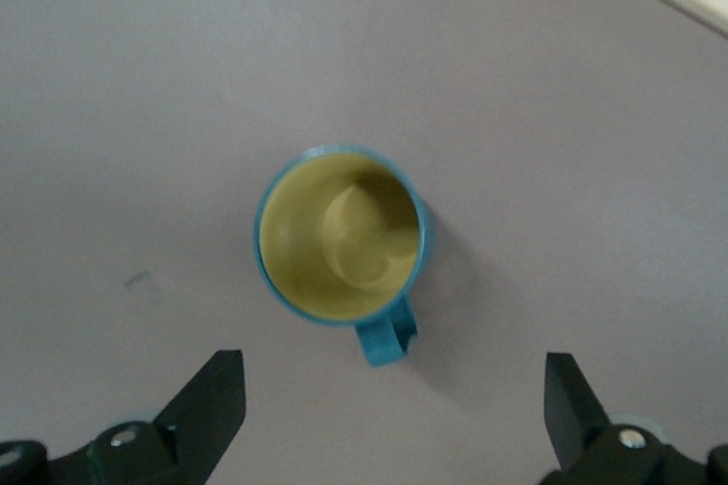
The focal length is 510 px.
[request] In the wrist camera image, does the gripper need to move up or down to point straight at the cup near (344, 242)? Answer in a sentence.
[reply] Going by the hand-eye camera, the hand must shift toward the cup near (344, 242) up.
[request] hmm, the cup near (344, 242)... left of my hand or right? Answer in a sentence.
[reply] Compared with the jaws, the cup near (344, 242) is off to the left.
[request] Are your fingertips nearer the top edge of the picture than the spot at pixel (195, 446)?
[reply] Yes.
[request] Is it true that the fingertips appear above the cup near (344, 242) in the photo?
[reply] No.
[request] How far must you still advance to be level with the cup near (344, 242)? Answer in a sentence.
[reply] Along the gripper's pointing direction, the cup near (344, 242) lies ahead of the fingertips by 17.0 cm.
